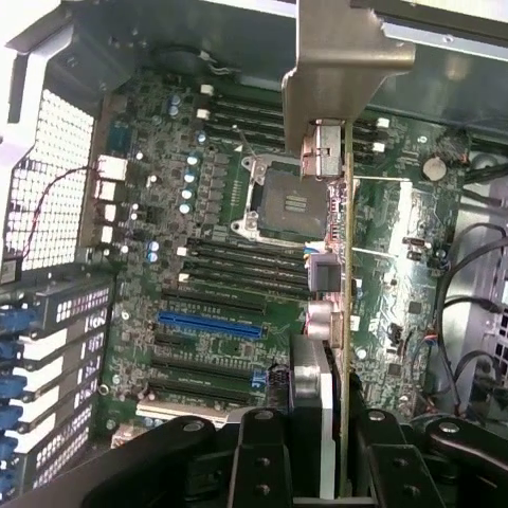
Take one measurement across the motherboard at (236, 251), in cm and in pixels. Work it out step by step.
Real size ≈ 29.5 cm
Endpoints: (107, 250), (446, 253)
Size in the image = √((446 − 107)² + (253 − 250)²) = 339 px
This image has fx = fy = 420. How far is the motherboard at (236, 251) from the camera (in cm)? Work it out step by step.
Depth = focal length × real size ÷ size in the image = 420 × 29.5 ÷ 339 = 36.5 cm
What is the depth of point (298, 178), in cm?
35.7
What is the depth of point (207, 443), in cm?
9.7
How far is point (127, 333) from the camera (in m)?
0.363
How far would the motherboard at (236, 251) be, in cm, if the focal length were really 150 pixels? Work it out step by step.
Depth = focal length × real size ÷ size in the image = 150 × 29.5 ÷ 339 = 13.1 cm
